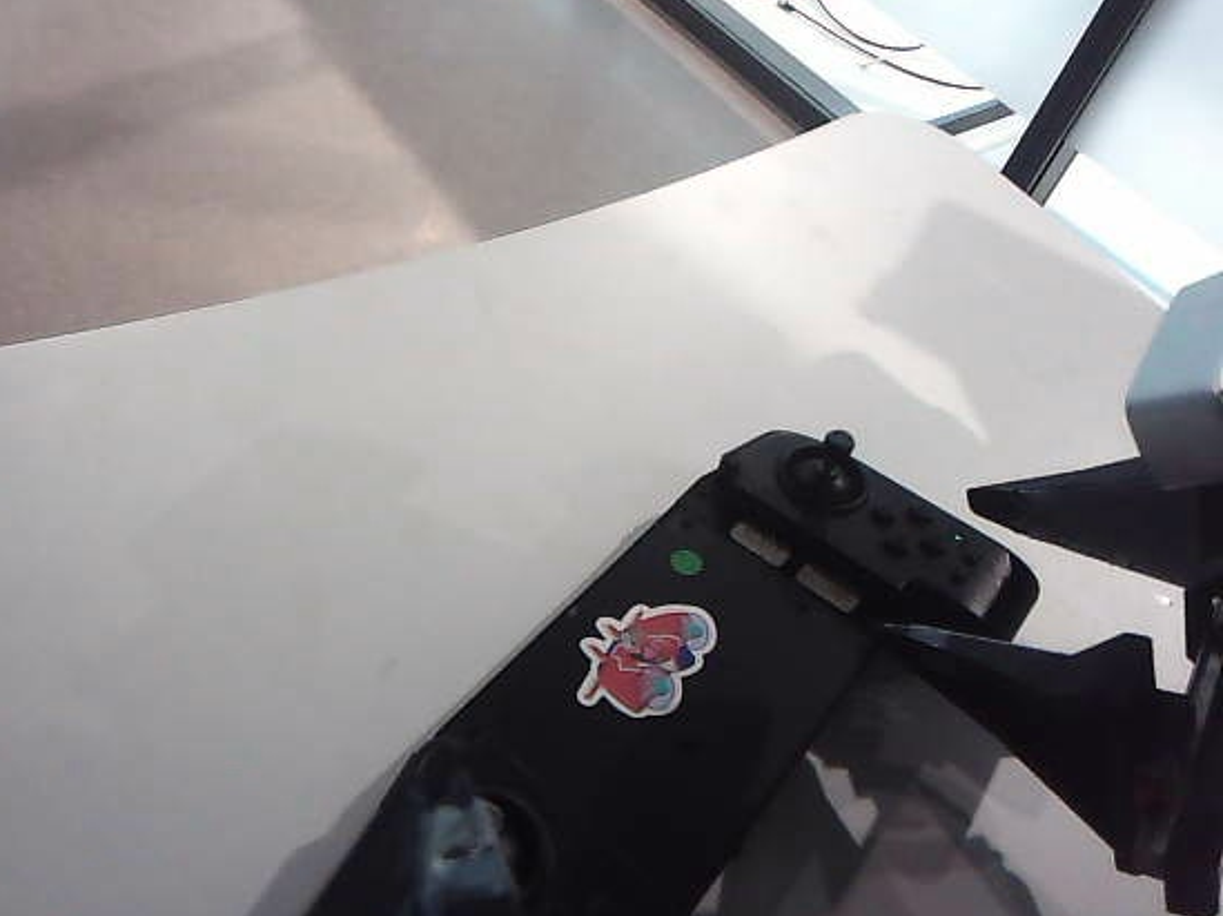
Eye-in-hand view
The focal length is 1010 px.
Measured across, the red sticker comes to three centimetres.
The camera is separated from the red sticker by thirty centimetres.
